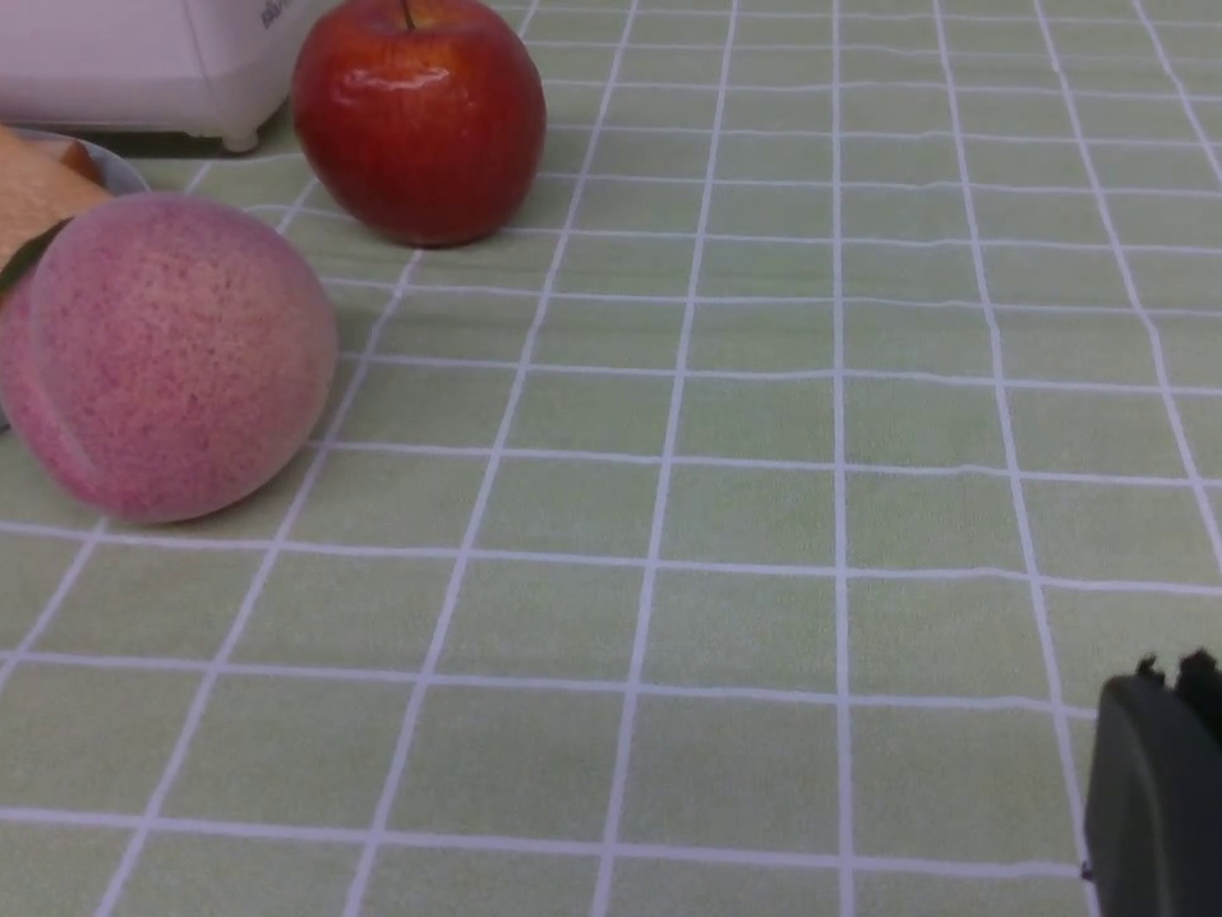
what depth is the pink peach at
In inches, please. About 10.3 inches from the camera.
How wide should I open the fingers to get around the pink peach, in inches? Close to 3.1 inches.
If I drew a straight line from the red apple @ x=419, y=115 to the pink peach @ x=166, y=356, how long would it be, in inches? I get 5.0 inches.
